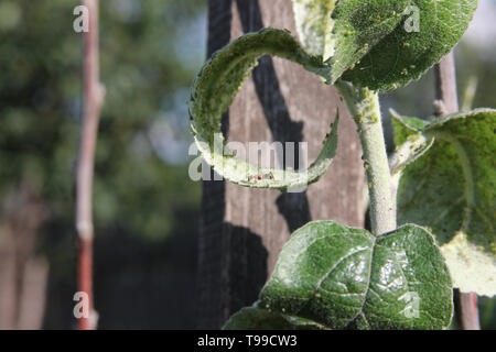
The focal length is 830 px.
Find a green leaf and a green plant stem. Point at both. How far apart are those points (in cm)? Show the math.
Green leaf: at (362, 278), depth: about 18.5 cm
Green plant stem: at (373, 155), depth: about 20.1 cm
Difference in the image plane: about 2.8 cm
Depth difference = 20.1 - 18.5 = 1.6 cm
Total distance = sqrt(difference in the image plane^2 + depth difference^2) = sqrt(2.8^2 + 1.6^2) = 3.2 cm
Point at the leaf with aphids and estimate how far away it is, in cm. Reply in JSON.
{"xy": [224, 94], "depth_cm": 21.7}
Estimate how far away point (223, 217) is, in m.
0.240
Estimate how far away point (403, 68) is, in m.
0.191
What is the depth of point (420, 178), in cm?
23.3
